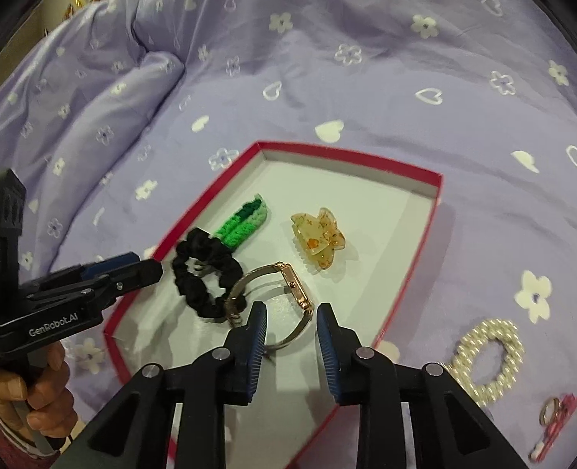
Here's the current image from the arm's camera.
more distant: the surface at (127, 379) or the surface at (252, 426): surface at (127, 379)
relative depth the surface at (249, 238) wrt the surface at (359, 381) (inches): 5.9
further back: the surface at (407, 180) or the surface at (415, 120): surface at (415, 120)
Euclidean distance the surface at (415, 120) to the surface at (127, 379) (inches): 15.5
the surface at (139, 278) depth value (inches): 5.5
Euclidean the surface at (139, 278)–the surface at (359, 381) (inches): 5.9
